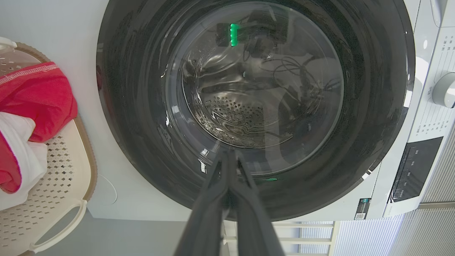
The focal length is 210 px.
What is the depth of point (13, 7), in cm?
28.4
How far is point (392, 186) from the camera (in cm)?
39.1
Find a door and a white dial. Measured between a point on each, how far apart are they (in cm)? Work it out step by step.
Door: at (134, 99), depth ≈ 30.6 cm
White dial: at (450, 90), depth ≈ 28.8 cm
Offset across the image ≈ 47.1 cm
Depth offset = 30.6 - 28.8 = 1.8 cm
Straight-line distance = sqrt(offset across the image^2 + depth offset^2) = sqrt(47.1^2 + 1.8^2) = 47.1 cm
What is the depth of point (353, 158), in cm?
32.4
